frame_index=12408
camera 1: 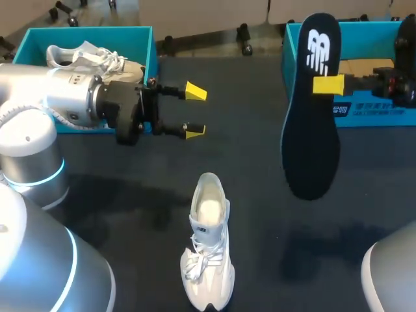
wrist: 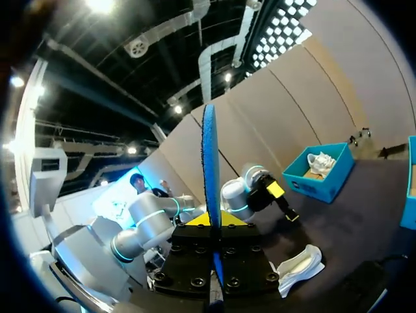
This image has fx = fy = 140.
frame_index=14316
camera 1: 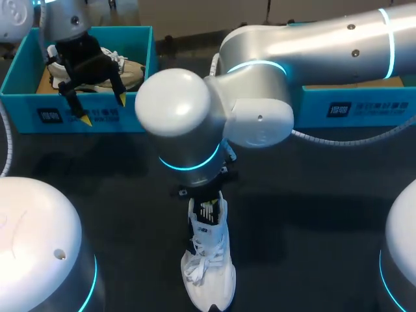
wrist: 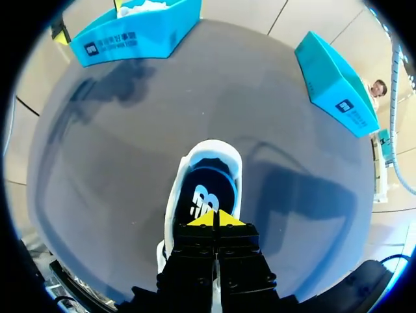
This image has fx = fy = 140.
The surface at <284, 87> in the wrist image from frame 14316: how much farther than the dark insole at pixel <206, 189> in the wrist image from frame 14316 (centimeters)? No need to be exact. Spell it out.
seventeen centimetres
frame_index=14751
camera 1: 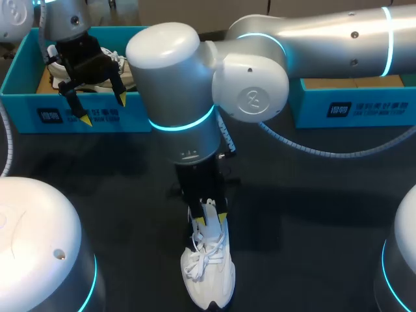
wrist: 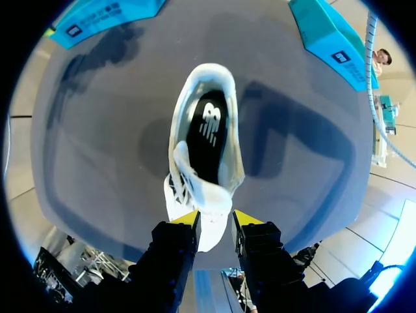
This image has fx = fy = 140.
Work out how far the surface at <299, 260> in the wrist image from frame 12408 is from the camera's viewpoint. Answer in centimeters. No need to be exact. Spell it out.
thirty-one centimetres
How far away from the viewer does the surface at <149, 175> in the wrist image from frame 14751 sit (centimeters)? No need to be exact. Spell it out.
twenty-three centimetres
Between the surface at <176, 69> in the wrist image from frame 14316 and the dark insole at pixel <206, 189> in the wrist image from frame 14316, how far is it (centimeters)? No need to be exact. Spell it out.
twenty-eight centimetres
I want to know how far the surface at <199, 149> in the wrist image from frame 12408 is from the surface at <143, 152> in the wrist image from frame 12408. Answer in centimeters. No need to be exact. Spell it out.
five hundred eighteen centimetres
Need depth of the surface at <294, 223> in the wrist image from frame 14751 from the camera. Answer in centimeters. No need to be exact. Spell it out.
thirty-one centimetres
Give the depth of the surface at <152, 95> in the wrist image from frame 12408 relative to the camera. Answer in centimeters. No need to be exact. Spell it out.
four hundred fifty-four centimetres
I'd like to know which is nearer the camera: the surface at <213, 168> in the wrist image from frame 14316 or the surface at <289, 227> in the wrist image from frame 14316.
the surface at <213, 168> in the wrist image from frame 14316
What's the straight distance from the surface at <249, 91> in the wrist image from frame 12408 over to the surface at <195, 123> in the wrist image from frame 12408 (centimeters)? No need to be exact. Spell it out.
ninety-five centimetres
